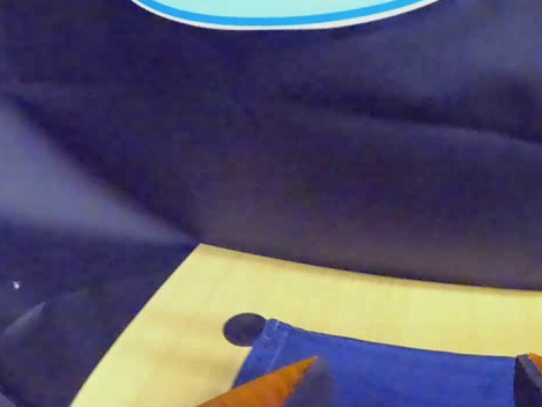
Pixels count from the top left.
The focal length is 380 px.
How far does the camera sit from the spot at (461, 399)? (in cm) It's 20.4 cm away.
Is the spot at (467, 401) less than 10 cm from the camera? No
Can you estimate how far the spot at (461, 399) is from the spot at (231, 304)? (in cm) Looks like 20.6 cm.
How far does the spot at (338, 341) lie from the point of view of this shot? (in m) About 0.269 m from the camera.
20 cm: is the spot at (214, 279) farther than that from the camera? Yes
